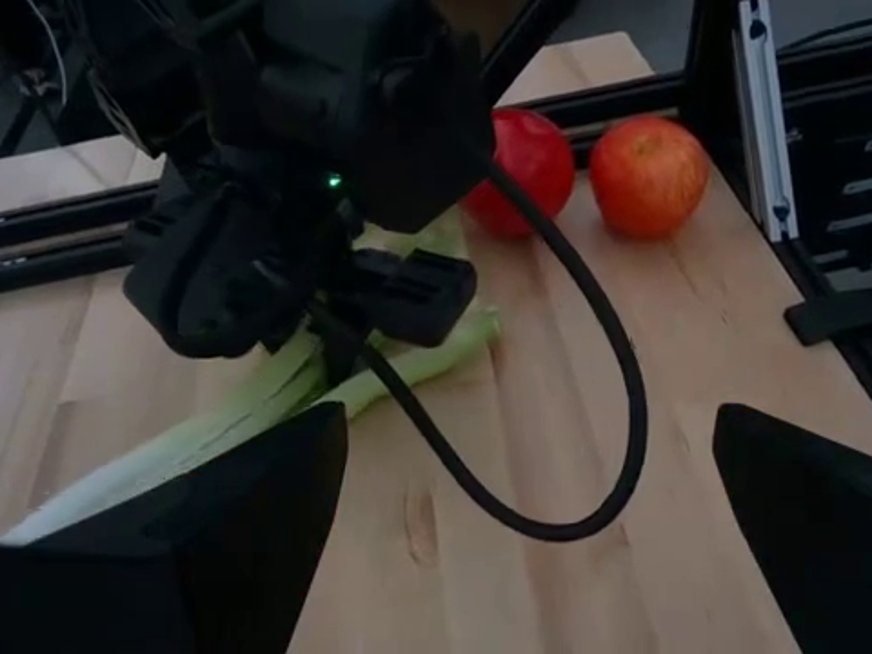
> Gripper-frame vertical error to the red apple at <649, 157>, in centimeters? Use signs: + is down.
-3.3
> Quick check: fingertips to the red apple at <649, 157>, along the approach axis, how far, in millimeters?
279
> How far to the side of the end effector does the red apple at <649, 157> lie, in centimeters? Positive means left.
-8.7
